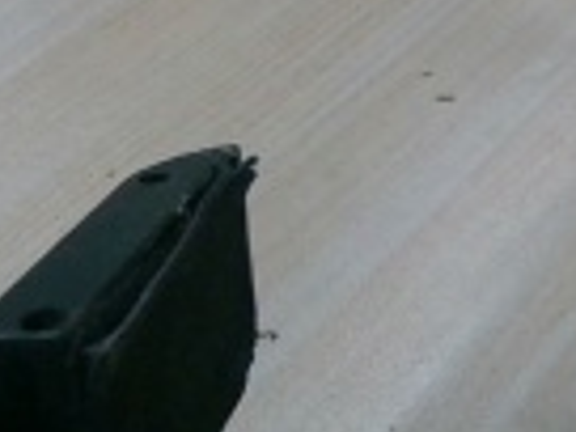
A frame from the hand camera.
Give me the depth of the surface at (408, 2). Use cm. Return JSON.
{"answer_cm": 18.1}

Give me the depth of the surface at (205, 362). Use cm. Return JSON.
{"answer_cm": 8.9}

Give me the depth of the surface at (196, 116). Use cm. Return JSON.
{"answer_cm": 17.5}

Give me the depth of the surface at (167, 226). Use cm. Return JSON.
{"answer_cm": 8.4}

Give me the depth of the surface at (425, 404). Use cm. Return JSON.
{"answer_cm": 14.0}

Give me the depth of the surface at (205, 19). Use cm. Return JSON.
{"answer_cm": 18.8}

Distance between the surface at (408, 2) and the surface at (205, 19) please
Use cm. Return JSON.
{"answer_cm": 4.0}

